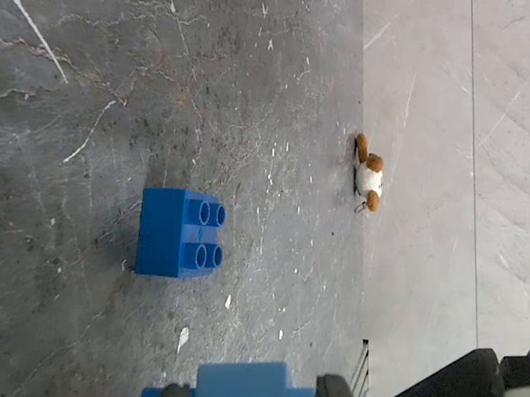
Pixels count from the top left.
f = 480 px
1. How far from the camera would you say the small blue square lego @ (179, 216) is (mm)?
184 mm
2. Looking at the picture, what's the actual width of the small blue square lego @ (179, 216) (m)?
0.033 m
